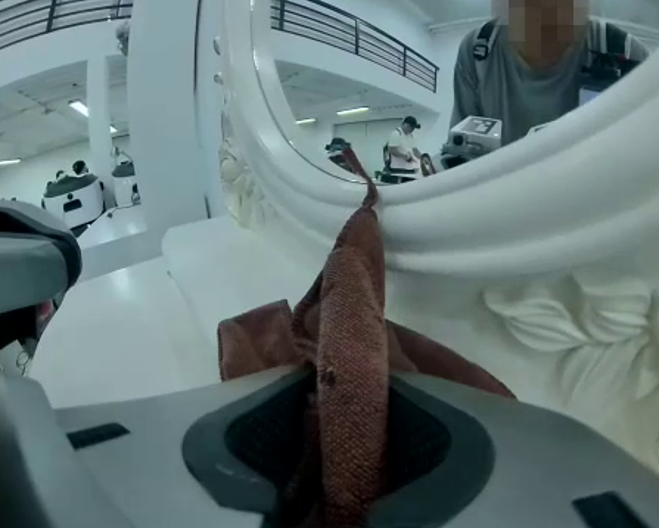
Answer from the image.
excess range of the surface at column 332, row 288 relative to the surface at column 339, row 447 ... 3 cm
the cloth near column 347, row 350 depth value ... 8 cm
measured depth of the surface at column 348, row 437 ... 7 cm
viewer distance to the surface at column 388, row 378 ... 8 cm
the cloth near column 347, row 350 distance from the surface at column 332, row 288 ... 3 cm
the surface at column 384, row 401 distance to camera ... 7 cm
